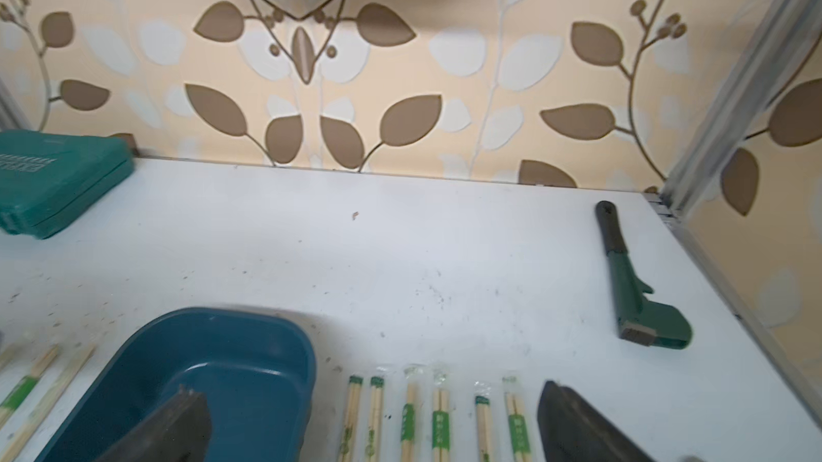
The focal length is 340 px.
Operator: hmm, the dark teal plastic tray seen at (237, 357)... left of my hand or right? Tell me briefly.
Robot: Pretty sure it's left.
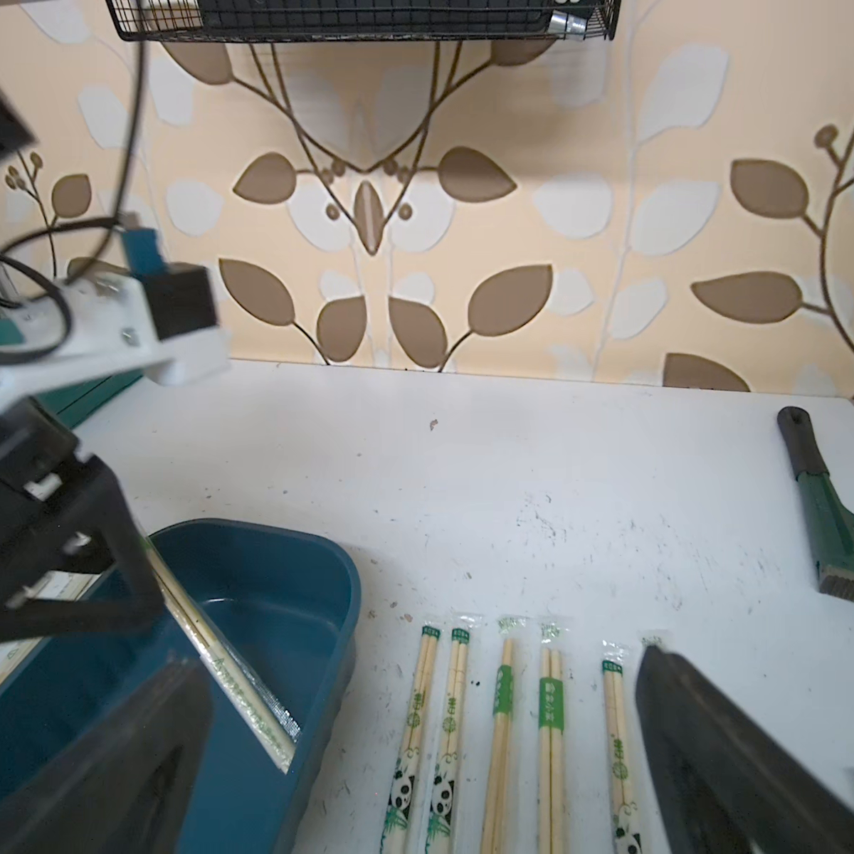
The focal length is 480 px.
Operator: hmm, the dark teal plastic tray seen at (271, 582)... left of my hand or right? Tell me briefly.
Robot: Pretty sure it's left.
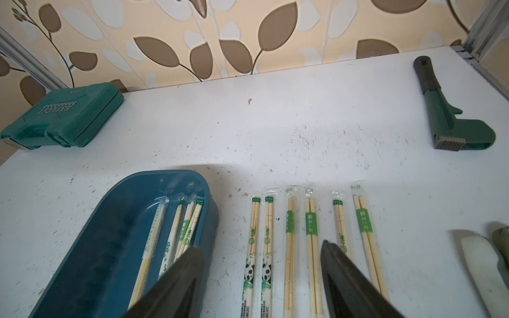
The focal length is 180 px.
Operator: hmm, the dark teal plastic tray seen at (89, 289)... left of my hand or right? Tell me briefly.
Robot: Pretty sure it's left.
